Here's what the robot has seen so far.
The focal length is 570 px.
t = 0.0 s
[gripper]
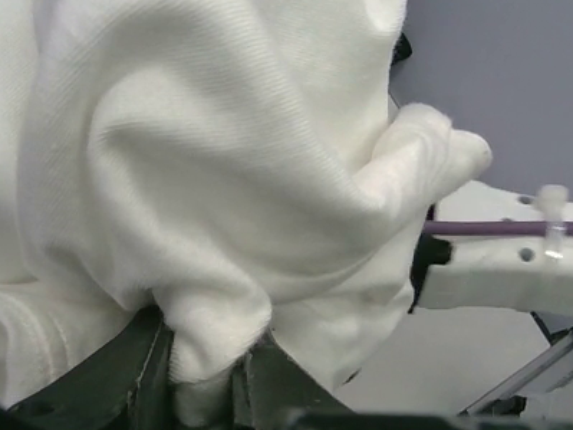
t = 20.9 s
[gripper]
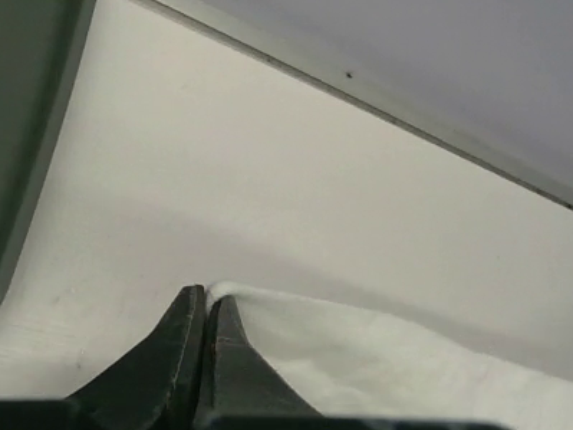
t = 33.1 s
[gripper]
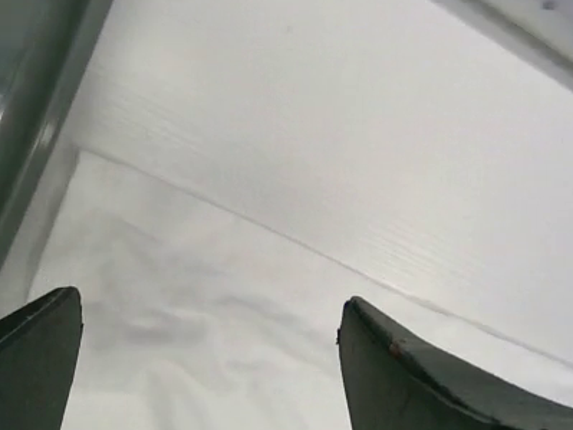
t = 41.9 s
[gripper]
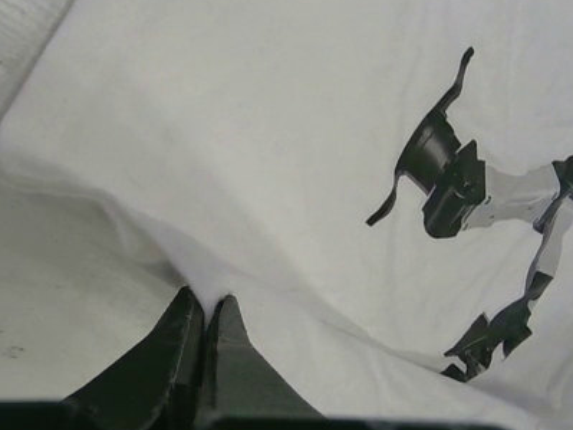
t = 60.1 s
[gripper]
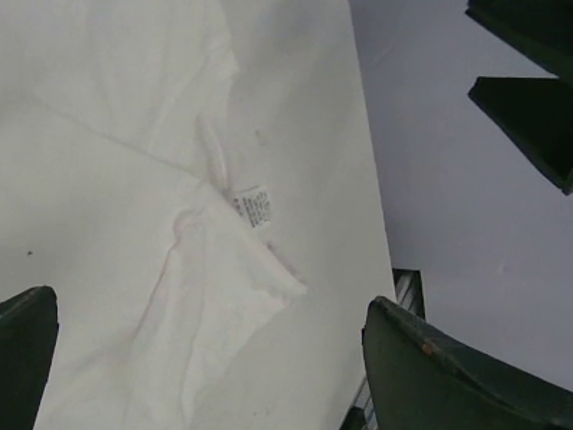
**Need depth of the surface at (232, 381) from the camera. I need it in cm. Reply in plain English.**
The surface at (232, 381) appears at a camera distance of 37.9 cm.

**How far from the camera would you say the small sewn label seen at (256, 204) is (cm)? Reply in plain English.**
From the viewpoint of this photo, the small sewn label seen at (256, 204) is 33.3 cm away.

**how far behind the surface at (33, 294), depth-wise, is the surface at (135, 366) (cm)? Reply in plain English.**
Relative to the camera, the surface at (135, 366) is deeper than the surface at (33, 294) by 15.2 cm.

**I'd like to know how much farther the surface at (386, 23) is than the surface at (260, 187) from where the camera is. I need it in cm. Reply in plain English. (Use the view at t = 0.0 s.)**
Compared with the surface at (260, 187), the surface at (386, 23) is farther from the lens by 2.3 cm.

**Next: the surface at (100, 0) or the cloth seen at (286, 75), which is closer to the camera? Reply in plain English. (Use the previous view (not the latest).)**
Between the surface at (100, 0) and the cloth seen at (286, 75), the one more in the foreground is the surface at (100, 0).

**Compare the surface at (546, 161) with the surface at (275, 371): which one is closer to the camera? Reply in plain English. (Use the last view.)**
The nearer to the camera, of the surface at (546, 161) and the surface at (275, 371), is the surface at (546, 161).

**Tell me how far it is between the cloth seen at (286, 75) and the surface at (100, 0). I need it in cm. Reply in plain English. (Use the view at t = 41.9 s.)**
The segment joining the cloth seen at (286, 75) and the surface at (100, 0) has a length of 9.3 cm.

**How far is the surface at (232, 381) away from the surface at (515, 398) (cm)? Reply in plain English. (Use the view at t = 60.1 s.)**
The surface at (232, 381) and the surface at (515, 398) are 31.7 cm apart.

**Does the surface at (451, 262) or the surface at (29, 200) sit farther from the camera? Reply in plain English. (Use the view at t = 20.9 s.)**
Of the surface at (451, 262) and the surface at (29, 200), the more distant from the viewpoint is the surface at (451, 262).

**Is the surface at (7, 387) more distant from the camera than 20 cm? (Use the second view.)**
yes

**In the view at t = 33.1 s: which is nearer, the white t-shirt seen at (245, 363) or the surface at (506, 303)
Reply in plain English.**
Of the white t-shirt seen at (245, 363) and the surface at (506, 303), nearest the camera position is the white t-shirt seen at (245, 363).

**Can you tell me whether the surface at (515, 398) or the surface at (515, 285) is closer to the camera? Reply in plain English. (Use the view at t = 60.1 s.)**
Out of the surface at (515, 398) and the surface at (515, 285), closest to the camera is the surface at (515, 398).

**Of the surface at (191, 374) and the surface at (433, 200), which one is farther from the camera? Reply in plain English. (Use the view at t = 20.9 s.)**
In terms of distance to the camera, between the surface at (433, 200) and the surface at (191, 374) the larger belongs to the surface at (433, 200).

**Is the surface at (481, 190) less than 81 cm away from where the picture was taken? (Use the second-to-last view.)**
yes

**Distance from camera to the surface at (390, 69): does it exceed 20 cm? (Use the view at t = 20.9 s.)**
yes

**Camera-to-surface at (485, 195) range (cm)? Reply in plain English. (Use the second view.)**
Seen from the camera, the surface at (485, 195) lies at a depth of 59.8 cm.

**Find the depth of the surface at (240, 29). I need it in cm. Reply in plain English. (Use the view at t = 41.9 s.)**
The estimated depth of the surface at (240, 29) from the camera is 24.0 cm.

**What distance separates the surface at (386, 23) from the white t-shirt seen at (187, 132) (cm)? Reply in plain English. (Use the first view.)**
The surface at (386, 23) and the white t-shirt seen at (187, 132) sit about 5.5 cm from each other.

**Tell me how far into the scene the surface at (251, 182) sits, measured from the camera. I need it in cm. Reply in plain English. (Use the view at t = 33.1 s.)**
The estimated depth of the surface at (251, 182) from the camera is 30.9 cm.

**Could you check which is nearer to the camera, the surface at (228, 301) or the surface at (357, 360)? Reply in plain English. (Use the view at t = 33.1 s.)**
Measured from the camera, the closer of the surface at (228, 301) and the surface at (357, 360) is the surface at (357, 360).

